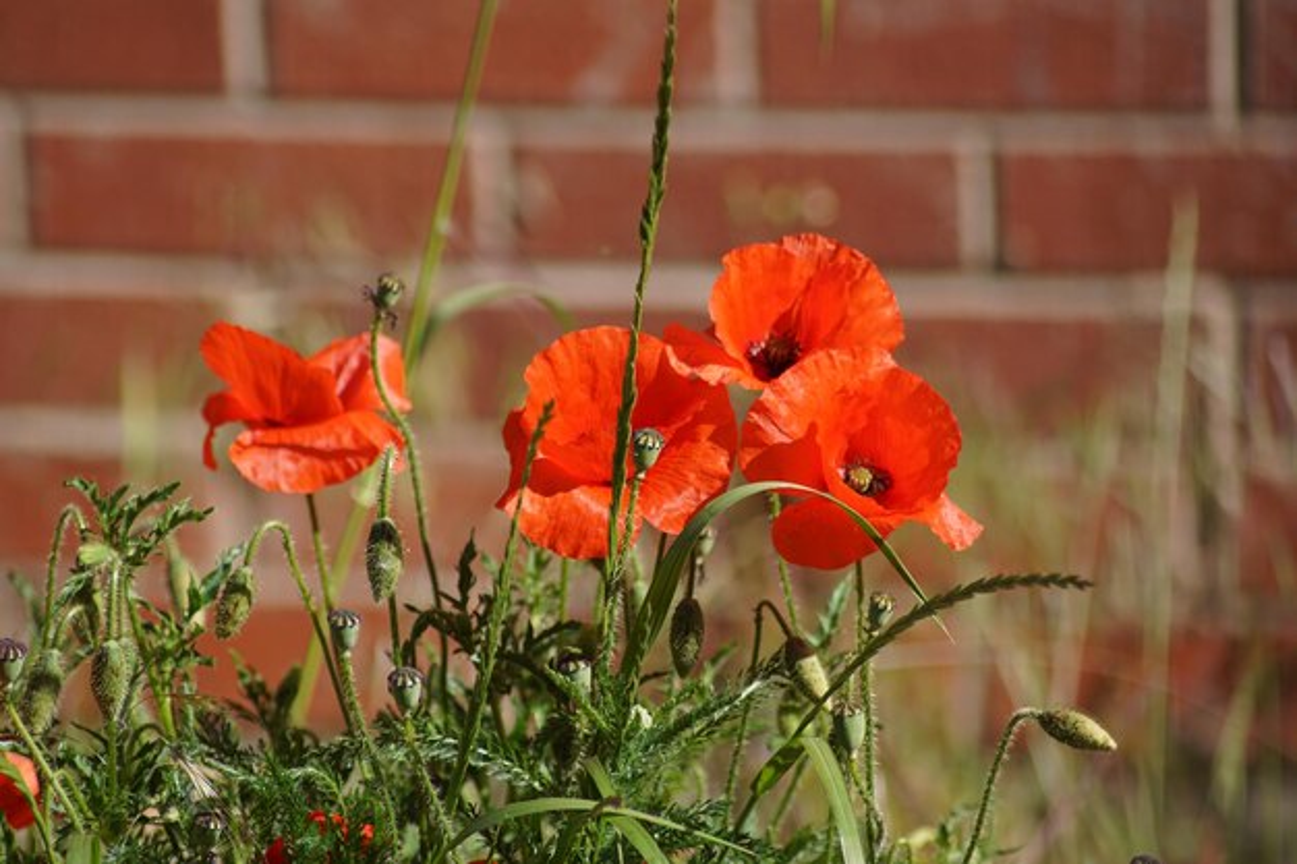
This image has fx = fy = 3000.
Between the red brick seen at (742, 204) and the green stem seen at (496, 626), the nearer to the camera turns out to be the green stem.
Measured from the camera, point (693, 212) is 1.61 m away.
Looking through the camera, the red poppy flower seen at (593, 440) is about 0.86 m away.
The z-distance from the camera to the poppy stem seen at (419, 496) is 0.87 m.
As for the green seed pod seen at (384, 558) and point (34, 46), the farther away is point (34, 46).
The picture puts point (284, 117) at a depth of 1.61 m.
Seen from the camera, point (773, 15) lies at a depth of 1.61 m.
